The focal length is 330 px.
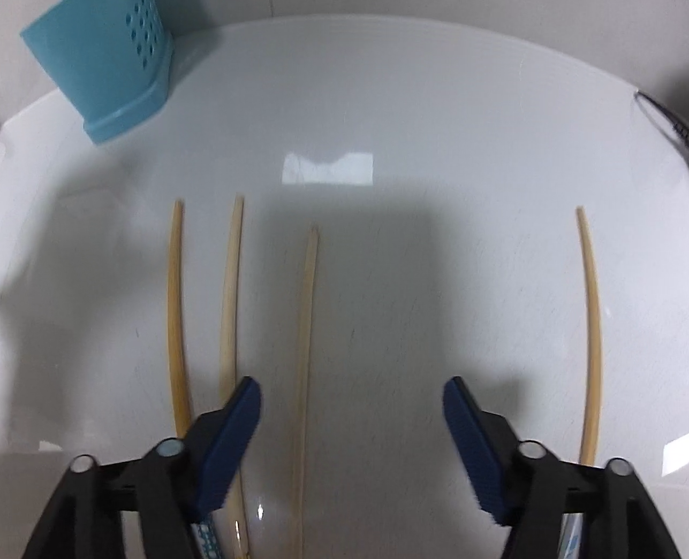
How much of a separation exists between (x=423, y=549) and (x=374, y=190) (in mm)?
181

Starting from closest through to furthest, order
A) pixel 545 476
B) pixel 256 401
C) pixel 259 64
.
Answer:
1. pixel 545 476
2. pixel 256 401
3. pixel 259 64

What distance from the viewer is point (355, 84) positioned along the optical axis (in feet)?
0.680

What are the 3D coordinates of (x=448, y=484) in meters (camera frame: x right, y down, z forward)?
(0.045, 0.089, 0.119)

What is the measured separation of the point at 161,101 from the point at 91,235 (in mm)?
121

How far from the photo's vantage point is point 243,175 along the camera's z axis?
17.7 centimetres

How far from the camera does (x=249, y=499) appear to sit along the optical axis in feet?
0.384

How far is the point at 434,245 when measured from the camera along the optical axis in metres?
0.159

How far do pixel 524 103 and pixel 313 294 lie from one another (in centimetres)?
22.1

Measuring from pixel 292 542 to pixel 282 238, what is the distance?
0.145 m

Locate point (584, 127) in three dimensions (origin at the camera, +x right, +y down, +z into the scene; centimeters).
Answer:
(20.0, -13.3, 20.1)

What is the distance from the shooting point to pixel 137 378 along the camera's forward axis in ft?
0.447

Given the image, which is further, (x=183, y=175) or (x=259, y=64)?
(x=259, y=64)

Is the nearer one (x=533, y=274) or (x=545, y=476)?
(x=545, y=476)

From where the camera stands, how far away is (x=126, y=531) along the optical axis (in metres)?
0.106

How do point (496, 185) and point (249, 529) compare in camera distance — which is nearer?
point (249, 529)

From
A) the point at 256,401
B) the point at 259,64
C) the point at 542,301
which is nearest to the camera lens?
the point at 256,401

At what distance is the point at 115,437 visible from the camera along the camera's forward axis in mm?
125

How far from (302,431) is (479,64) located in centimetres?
30.0

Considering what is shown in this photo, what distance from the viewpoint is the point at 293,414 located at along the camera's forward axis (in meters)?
0.131

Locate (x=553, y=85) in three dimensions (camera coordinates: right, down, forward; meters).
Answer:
(0.190, -0.185, 0.220)

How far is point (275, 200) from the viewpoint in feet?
0.559

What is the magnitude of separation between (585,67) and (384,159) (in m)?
0.314
